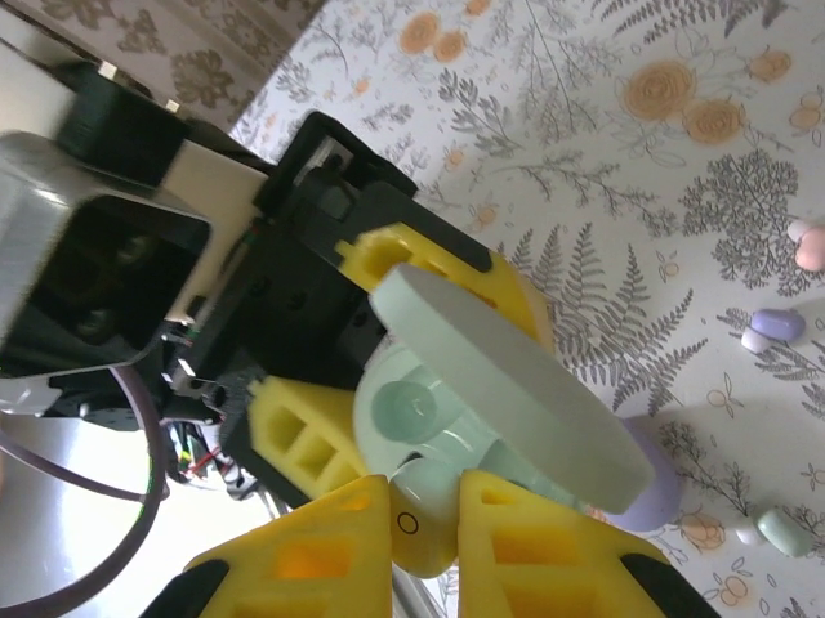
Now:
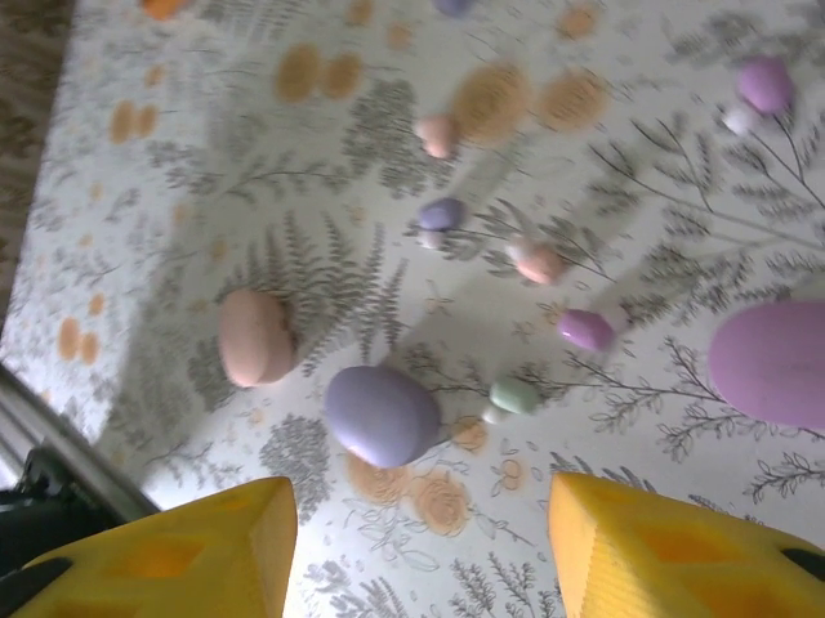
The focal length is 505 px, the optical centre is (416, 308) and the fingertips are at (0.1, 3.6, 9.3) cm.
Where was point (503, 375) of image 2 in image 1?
[771, 504]
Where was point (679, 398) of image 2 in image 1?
out of view
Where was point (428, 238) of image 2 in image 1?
[749, 338]
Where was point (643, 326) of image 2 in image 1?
out of view
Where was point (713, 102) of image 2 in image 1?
out of view
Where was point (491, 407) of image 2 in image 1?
[753, 529]
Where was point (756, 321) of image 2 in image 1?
out of view
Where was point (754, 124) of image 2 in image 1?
out of view
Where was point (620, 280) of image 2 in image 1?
out of view
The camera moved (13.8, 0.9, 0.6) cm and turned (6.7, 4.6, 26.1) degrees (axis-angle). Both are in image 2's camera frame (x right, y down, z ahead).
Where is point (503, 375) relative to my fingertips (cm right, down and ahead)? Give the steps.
Same point in image 1: (771, 504)
Lens distortion: small
Without the rotation = (771, 504) rotated by (-6.7, -4.6, -26.1) degrees = (785, 392)
Shift in x = 785 - 503 = 282 px
Pixels from centre = 785 - 416 = 369 px
Depth = (focal length * move right - pixels from centre * move ahead) / shift = (505 * 13.8 - 369 * 0.6) / 282 = (6969 - 221.4) / 282 = 6747.6 / 282 = 23.9 cm
Right of the camera = (x - centre x) * depth / focal length = (503 - 416) * 23.9 / 505 = 4.1 cm
Down from the camera = (y - centre y) * depth / focal length = (375 - 308) * 23.9 / 505 = 3.2 cm
From the fingertips = (right, down, depth) - fingertips = (4.1, 3.2, 23.9) - (0.1, 3.6, 9.3) = (4.0, -0.4, 14.6) cm
Between the fingers? no
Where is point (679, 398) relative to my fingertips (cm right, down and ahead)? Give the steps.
Same point in image 1: out of view, so can't triangulate
Estimated depth ≈ 19.5 cm
Right of the camera = (x - centre x) * depth / focal length = (679 - 416) * 19.5 / 505 = 10.2 cm
Down from the camera = (y - centre y) * depth / focal length = (398 - 308) * 19.5 / 505 = 3.5 cm
From the fingertips = (right, down, depth) - fingertips = (10.2, 3.5, 19.5) - (0.1, 3.6, 9.3) = (10.1, -0.1, 10.2) cm
Between the fingers? no
